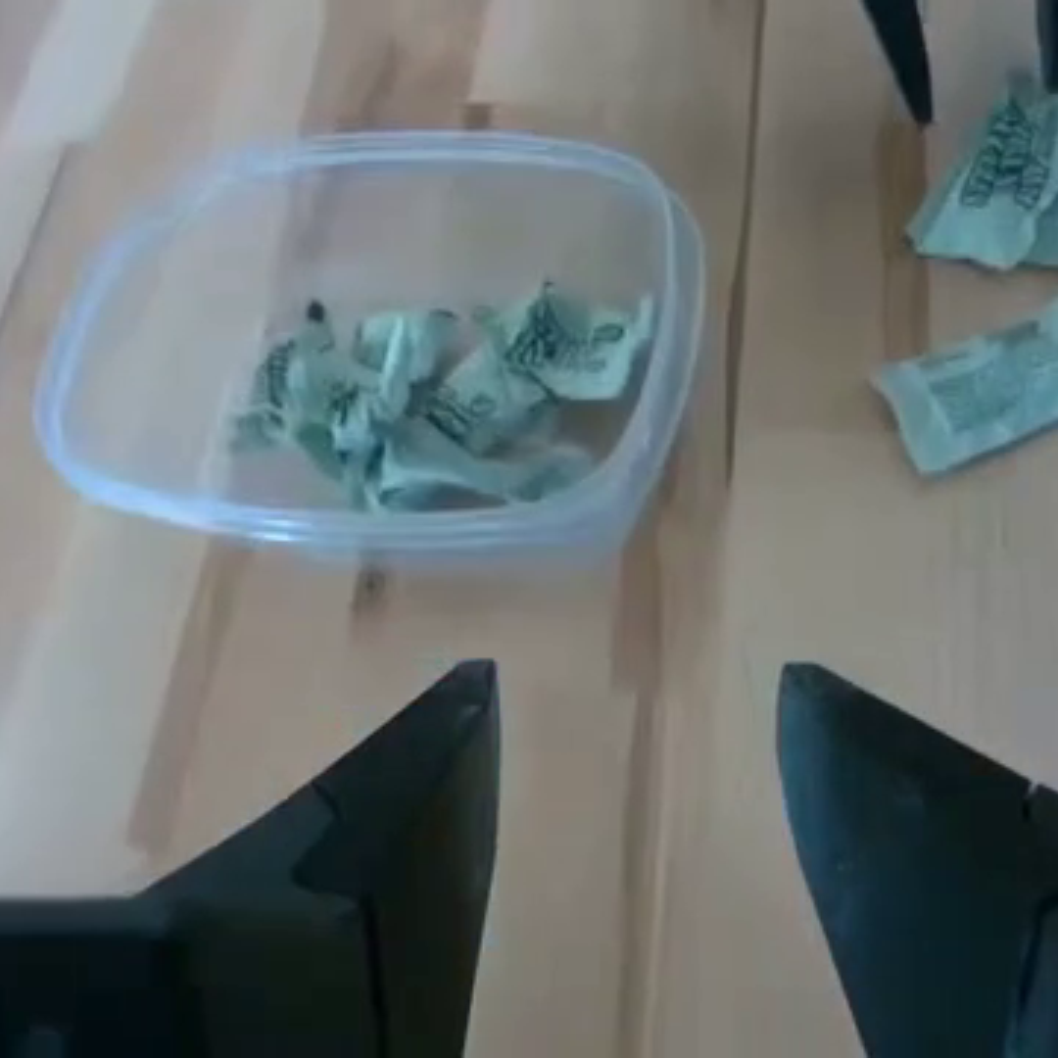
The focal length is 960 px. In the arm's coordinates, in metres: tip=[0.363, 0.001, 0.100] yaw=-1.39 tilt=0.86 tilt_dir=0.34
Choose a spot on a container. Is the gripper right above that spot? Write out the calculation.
Container: pixel (374, 221)
Spot straight below the gripper: (694, 849)
Error right in the picture ≈ -0.077 m
Error up in the picture ≈ 0.175 m
Picture right, in the arm's axes = (cos(yaw), sin(yaw)) = (cos(-1.39), sin(-1.39)) = (0.180, -0.984)
Picture up, in the arm's axes = (-sin(yaw), cos(yaw)) = (0.984, 0.180)
Move = error right × picture right + error up × picture up = -0.077 × (0.180, -0.984) + 0.175 × (0.984, 0.180) = (0.158, 0.107) m
Goal = tip + move = (0.363, 0.001) + (0.158, 0.107) = (0.521, 0.108) m
Distance to move = √(0.158² + 0.107²) = 0.191 m
Lined up (within 0.02 m)? 0.191 ≥ 0.02, so no
